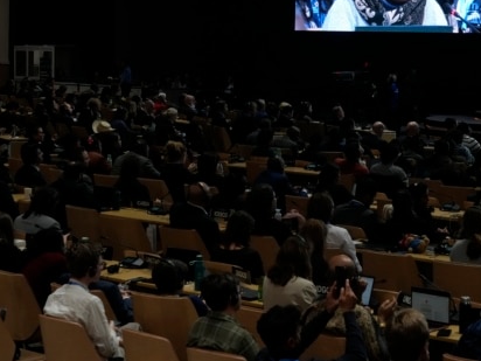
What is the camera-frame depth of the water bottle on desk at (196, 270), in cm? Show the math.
Edge pixels: (193, 259), (199, 289)
True size parallel to the image plane ≈ 20.2 cm
Size in the image = √((199 − 193)² + (289 − 259)²) = 31 px
Focal length ≈ 1110 px
Distance = focal length × true size ÷ size in the image = 1110 × 20.2 ÷ 31 = 723.3 cm
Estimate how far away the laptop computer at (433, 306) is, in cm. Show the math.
Edge pixels: (411, 305), (450, 305)
True size parallel to the image plane ≈ 23.0 cm
Size in the image = 450 − 411 = 39 px
Distance = focal length × true size ÷ size in the image = 1110 × 23.0 ÷ 39 = 654.6 cm
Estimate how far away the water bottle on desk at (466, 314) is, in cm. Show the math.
Edge pixels: (461, 296), (463, 332)
True size parallel to the image plane ≈ 19.9 cm
Size in the image = √((463 − 461)² + (332 − 296)²) = 36 px
Distance = focal length × true size ÷ size in the image = 1110 × 19.9 ÷ 36 = 613.6 cm
